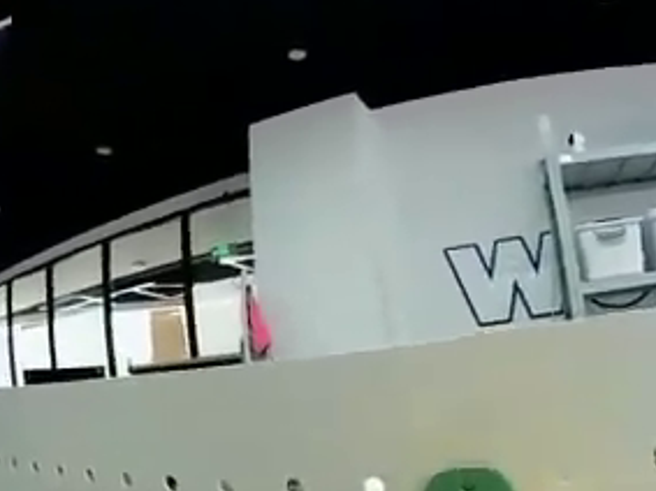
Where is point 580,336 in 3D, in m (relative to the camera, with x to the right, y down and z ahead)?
(0.061, 0.022, 0.107)

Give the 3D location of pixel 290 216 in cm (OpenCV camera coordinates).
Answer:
(-21.4, -16.5, 279.7)

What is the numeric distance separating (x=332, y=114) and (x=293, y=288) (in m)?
1.037

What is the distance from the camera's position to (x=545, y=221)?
2400 mm

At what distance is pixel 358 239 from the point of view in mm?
2622

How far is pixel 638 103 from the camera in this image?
7.472ft

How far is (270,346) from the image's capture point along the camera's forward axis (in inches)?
105.88

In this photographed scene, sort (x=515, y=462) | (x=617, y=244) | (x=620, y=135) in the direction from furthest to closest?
(x=620, y=135), (x=617, y=244), (x=515, y=462)

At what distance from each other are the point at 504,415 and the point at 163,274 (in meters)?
4.117

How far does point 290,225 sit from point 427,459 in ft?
8.797

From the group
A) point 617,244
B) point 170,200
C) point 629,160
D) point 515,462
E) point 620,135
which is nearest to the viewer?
point 515,462

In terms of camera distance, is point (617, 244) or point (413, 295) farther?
point (413, 295)

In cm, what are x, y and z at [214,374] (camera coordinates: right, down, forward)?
(-3.7, 3.9, 15.0)

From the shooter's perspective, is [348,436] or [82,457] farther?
[82,457]

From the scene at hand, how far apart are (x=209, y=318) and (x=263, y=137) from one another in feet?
4.894

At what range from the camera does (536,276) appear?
2.389 meters

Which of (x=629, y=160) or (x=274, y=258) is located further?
(x=274, y=258)

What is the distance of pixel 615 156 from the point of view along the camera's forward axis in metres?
1.853

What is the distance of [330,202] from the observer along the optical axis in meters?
2.725

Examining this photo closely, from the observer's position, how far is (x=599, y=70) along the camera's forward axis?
2405 millimetres

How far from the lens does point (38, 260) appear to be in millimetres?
4628

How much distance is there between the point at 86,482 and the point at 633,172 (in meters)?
2.468

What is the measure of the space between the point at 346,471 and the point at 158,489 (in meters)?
0.078
